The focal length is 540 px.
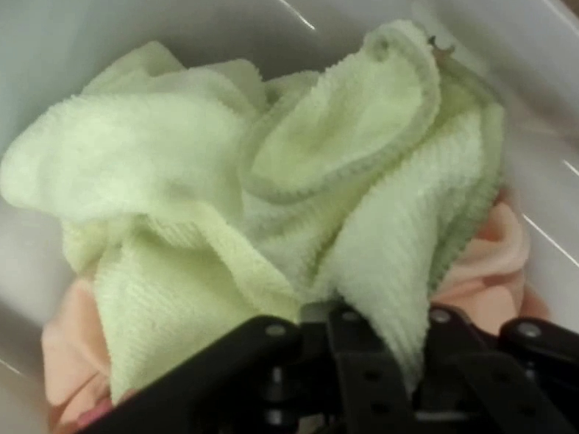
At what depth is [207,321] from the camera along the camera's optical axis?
0.153m

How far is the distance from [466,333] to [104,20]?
167mm

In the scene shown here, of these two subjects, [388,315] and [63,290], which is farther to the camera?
[63,290]

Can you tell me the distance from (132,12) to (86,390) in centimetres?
16.2

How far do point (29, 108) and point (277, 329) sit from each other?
13.8cm

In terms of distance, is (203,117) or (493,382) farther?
(203,117)

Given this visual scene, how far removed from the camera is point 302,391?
121 millimetres

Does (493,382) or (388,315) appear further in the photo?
(388,315)

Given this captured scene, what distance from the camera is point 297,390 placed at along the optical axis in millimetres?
121

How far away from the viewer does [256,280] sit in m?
0.151

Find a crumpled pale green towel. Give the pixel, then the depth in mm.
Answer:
(162, 151), 156 mm

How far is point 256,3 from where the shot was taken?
205 mm

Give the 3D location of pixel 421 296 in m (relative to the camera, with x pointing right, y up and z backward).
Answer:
(0.031, -0.018, -0.127)

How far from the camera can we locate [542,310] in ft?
0.791

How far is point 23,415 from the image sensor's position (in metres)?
0.244

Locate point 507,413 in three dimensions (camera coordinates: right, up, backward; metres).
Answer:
(0.035, -0.032, -0.089)

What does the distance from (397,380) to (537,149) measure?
0.480 feet

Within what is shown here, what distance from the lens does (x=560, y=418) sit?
8.8 cm
